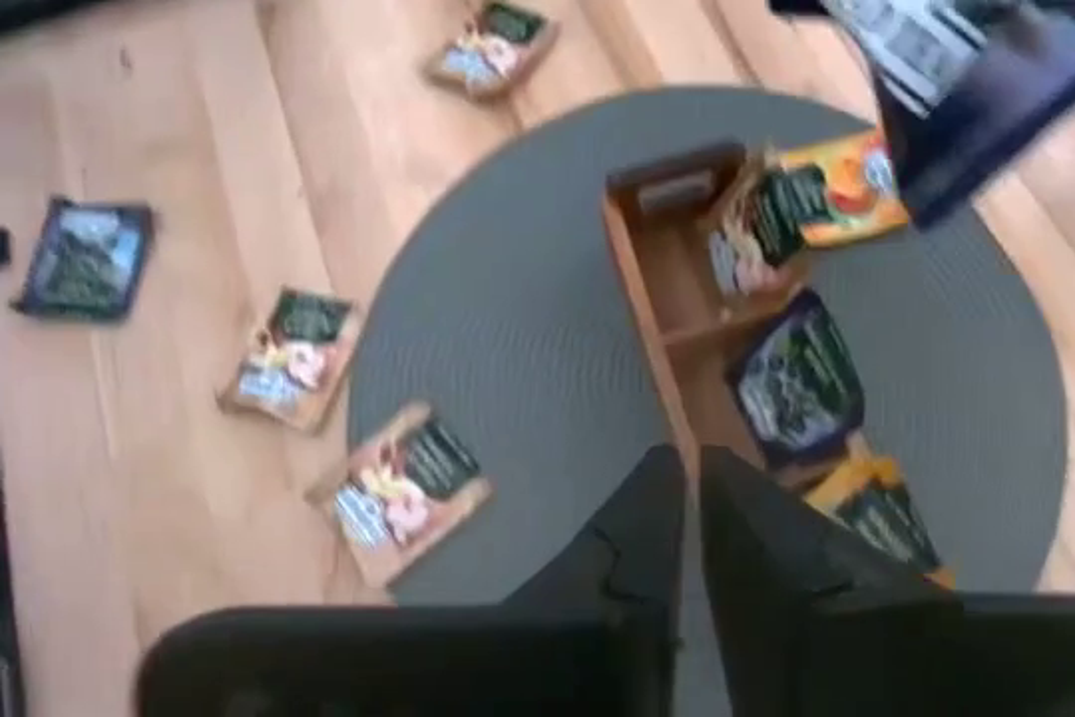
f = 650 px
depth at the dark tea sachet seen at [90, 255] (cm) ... 37
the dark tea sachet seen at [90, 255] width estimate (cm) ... 7
